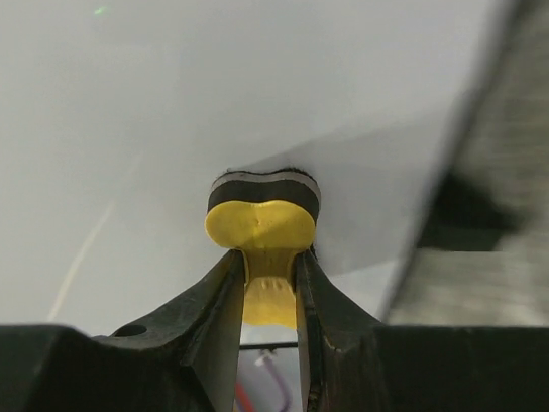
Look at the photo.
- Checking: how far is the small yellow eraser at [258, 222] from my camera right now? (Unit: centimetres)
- 13.2 cm.
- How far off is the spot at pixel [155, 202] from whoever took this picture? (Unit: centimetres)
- 15.7 cm.
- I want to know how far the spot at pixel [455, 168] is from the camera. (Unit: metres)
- 0.161 m.
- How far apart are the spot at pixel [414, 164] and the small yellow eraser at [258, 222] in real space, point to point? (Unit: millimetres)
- 64 mm.
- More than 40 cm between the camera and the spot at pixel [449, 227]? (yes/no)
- No.
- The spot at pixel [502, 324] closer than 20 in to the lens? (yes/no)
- Yes.
